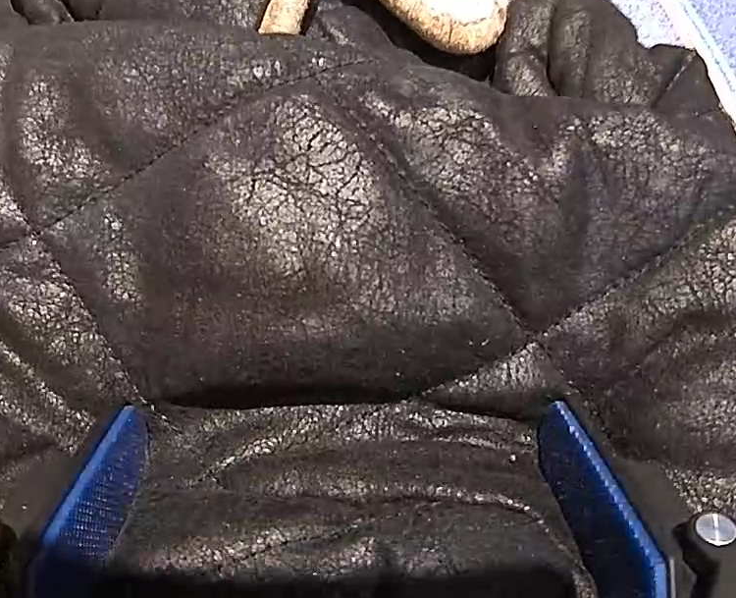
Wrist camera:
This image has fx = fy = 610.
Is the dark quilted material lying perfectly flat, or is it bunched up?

The dark quilted material is bunched up.

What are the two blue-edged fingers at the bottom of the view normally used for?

Gripping and holding objects

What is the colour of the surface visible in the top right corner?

Light blue

Camera-to-point [578, 506] range?

Roughly 9.3 cm.

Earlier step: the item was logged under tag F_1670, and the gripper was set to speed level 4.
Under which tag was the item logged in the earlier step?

The item was logged under tag F_1670.

is the jacket at [274, 219] closer than 20 cm to the camera

Yes.

Estimate depth: point [19, 379].

Roughly 11.2 cm.

